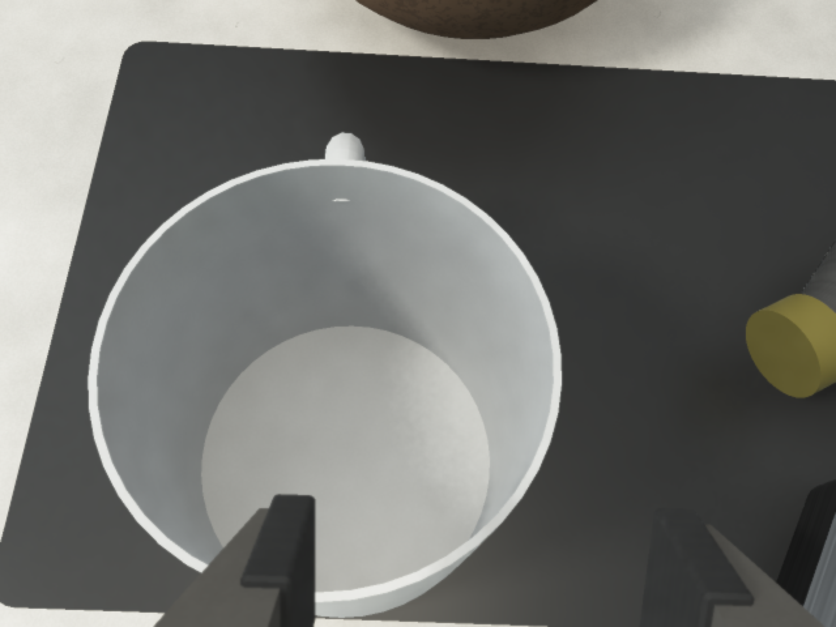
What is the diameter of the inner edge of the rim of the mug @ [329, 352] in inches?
Approximately 3.7in
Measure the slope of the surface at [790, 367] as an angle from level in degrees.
Approximately 90 deg
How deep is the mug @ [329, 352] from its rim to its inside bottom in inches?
Approximately 3.6in
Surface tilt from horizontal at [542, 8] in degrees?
Approximately 76 deg
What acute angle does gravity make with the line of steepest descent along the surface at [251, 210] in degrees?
Approximately 0 deg
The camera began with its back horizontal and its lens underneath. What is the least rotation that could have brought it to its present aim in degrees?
Approximately 24 deg
